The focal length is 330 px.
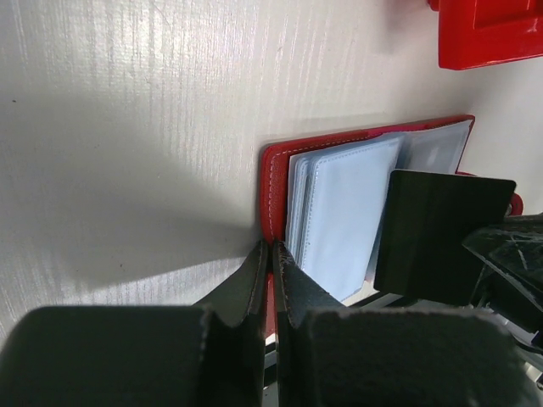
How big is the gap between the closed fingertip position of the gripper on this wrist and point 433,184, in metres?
0.09

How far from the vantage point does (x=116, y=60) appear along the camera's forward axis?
83 millimetres

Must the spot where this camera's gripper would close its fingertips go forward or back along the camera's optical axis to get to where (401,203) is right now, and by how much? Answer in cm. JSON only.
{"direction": "forward", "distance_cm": 2.4}

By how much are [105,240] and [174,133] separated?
41 millimetres

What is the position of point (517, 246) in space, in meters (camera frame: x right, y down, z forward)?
(0.114, 0.020, 0.155)

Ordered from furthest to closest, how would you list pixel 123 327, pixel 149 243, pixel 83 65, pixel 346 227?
1. pixel 346 227
2. pixel 149 243
3. pixel 83 65
4. pixel 123 327

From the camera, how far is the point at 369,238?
0.18m

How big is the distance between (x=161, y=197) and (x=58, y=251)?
34 mm

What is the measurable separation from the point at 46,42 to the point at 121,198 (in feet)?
0.15

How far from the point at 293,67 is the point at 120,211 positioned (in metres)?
0.07

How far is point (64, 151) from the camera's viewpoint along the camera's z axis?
86 mm

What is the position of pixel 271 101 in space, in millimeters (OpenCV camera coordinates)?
(-2, -36, 115)

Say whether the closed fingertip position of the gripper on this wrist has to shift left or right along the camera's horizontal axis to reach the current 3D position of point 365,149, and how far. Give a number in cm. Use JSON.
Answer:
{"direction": "right", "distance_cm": 4.0}

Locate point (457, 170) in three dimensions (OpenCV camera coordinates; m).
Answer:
(0.122, -0.024, 0.224)

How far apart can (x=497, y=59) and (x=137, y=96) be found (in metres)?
0.12

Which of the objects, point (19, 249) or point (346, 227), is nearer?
point (19, 249)

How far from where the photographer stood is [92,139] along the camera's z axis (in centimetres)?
8.9

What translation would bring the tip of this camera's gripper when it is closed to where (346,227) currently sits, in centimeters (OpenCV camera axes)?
(3.6, -0.6, 1.4)

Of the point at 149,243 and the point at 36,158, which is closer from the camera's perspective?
the point at 36,158

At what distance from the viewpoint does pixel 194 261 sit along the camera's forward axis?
0.428 feet

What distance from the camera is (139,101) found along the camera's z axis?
91mm

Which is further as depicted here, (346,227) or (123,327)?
(346,227)

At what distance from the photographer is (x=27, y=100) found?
77mm

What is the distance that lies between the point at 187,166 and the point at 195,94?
2.3 centimetres

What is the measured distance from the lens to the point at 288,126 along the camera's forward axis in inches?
4.90

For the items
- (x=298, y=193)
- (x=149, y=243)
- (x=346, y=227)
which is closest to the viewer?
(x=149, y=243)

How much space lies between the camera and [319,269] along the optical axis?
16.7 cm
